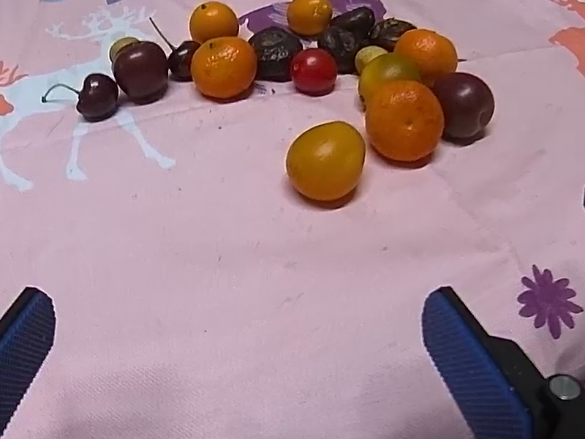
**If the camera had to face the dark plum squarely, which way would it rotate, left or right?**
Right

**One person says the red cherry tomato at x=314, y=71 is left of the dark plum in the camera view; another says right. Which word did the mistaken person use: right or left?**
Right

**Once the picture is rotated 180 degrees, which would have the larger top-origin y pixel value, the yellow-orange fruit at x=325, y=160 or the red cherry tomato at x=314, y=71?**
The red cherry tomato

